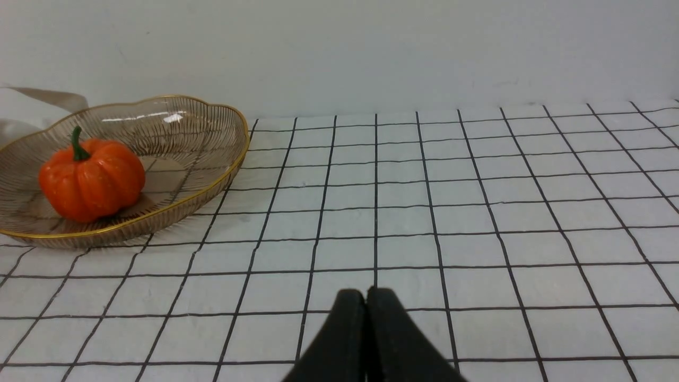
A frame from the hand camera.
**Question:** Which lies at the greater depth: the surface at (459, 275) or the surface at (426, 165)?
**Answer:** The surface at (426, 165) is the farther one.

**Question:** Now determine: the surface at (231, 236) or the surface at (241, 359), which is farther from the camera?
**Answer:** The surface at (231, 236) is more distant.

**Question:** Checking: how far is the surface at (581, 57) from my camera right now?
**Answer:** The depth is 51.4 centimeters.

